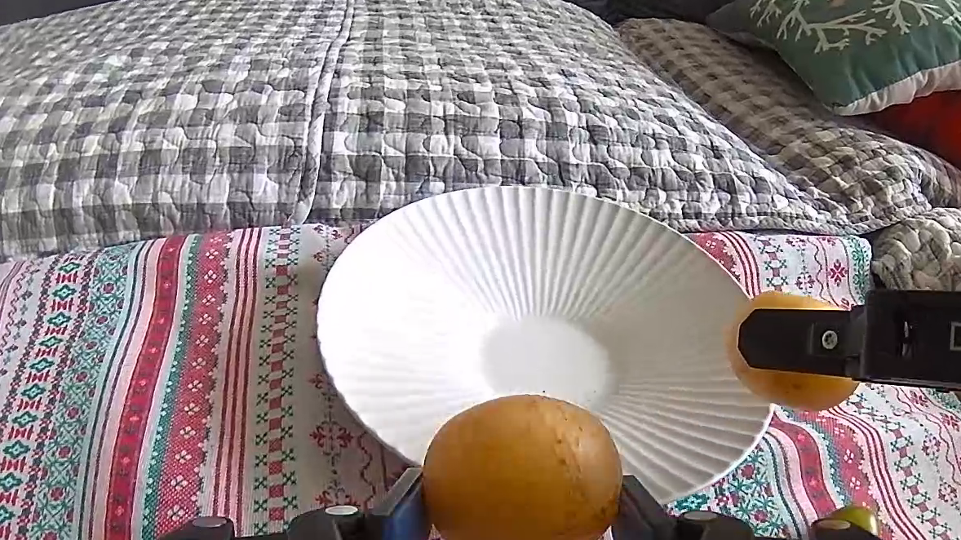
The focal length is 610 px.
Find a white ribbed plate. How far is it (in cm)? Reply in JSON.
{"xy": [463, 299], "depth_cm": 31.3}
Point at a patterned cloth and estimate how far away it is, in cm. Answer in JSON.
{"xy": [73, 406], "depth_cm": 23.1}
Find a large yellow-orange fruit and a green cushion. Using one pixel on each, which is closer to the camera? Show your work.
Large yellow-orange fruit: pixel (522, 476), depth ≈ 12.4 cm
Green cushion: pixel (871, 34), depth ≈ 45.9 cm
Compare the depths: 12.4 < 45.9
Closer to the camera: large yellow-orange fruit
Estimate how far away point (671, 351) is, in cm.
30.1
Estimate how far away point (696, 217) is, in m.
0.40
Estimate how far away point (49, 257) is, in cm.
29.3
